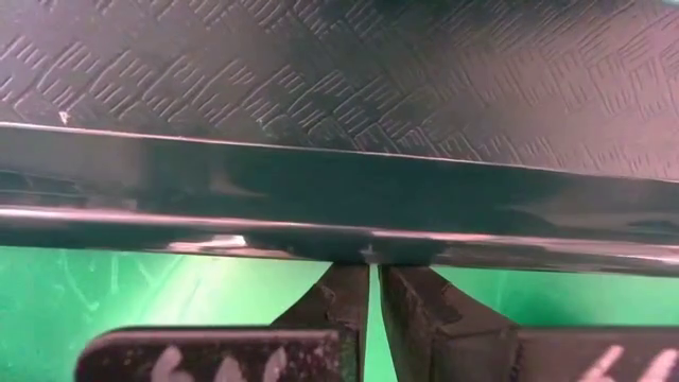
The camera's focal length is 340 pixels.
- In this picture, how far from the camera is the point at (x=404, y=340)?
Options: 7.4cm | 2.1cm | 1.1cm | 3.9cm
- 7.4cm
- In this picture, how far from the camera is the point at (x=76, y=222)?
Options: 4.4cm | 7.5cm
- 7.5cm
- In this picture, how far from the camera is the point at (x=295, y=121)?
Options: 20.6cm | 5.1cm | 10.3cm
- 10.3cm
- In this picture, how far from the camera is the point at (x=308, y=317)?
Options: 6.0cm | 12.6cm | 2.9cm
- 6.0cm
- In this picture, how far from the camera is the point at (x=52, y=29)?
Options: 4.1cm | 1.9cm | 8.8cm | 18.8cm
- 8.8cm
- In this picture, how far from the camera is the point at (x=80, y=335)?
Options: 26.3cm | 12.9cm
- 12.9cm
